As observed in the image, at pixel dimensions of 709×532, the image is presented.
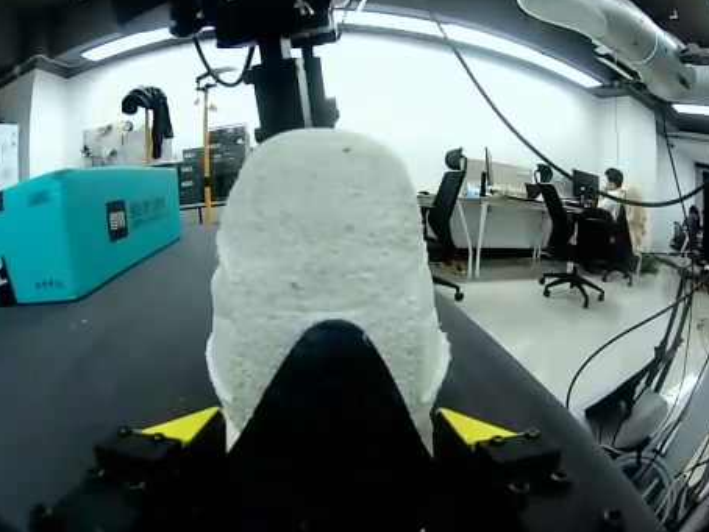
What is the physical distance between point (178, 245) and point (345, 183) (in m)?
0.594

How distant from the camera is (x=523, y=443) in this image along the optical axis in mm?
67

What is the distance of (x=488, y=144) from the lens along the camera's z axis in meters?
3.162

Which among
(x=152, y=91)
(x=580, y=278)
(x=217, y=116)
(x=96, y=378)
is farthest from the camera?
(x=217, y=116)

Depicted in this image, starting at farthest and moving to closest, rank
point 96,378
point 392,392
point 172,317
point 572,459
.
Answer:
point 172,317 > point 96,378 > point 572,459 > point 392,392

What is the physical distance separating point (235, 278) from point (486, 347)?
188mm

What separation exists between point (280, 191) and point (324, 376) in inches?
1.80

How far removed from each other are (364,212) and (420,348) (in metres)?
0.038

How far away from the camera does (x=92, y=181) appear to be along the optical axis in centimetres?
31.2

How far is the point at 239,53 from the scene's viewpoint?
2.609m

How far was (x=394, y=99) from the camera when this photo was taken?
9.598 ft

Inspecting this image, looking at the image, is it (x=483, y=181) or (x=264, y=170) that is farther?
(x=483, y=181)

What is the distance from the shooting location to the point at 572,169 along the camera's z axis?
3302mm

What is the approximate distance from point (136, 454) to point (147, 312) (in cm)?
25.2

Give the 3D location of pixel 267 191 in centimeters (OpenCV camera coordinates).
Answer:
(-2.1, -1.9, 7.8)

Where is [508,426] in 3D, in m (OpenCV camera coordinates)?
(0.077, 0.075, 0.133)

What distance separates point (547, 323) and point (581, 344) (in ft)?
1.051

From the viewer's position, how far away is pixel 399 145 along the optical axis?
3.054m

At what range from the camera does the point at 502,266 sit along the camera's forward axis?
131.71 inches

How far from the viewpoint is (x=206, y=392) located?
15.7 cm

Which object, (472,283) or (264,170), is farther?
(472,283)

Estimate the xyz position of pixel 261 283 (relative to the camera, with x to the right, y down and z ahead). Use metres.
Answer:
(-0.023, 0.004, 0.079)

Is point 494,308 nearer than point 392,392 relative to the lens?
No
